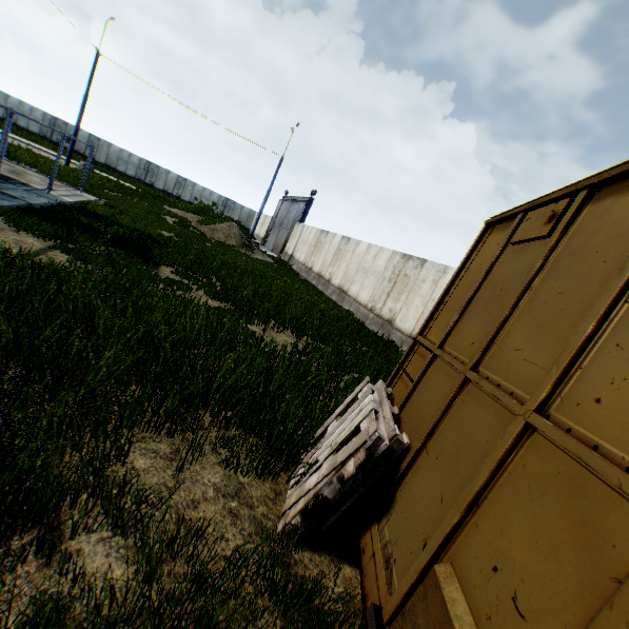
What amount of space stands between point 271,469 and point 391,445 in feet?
4.81

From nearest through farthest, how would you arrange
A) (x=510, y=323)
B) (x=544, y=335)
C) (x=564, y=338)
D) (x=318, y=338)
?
(x=564, y=338)
(x=544, y=335)
(x=510, y=323)
(x=318, y=338)

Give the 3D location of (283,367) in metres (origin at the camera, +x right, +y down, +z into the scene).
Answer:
(-0.53, 0.91, 5.77)

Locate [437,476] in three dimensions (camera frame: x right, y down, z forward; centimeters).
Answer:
(86, 113, 237)

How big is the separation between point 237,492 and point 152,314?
3479mm

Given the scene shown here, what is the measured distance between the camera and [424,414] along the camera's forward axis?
309 cm

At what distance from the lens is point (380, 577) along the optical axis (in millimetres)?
2323

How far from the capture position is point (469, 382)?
265 centimetres

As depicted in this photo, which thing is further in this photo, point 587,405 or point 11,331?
point 11,331

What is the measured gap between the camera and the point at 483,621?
148 cm

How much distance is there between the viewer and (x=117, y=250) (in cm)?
886

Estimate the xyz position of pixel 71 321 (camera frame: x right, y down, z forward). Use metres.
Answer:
(-3.08, 0.09, 4.18)

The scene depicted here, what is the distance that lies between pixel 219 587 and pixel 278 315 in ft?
23.1

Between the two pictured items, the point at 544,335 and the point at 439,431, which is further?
the point at 439,431

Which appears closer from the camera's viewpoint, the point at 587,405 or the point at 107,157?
the point at 587,405

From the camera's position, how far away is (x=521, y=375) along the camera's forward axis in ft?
7.00

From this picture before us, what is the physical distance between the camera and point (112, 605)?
1.80 meters

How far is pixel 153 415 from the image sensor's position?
3401 mm

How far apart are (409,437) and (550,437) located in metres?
1.62

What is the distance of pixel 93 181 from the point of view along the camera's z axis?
17.7m

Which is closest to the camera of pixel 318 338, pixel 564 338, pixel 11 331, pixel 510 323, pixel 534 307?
pixel 564 338

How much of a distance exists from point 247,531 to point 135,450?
1.29m

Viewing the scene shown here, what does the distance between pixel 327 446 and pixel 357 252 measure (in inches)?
632
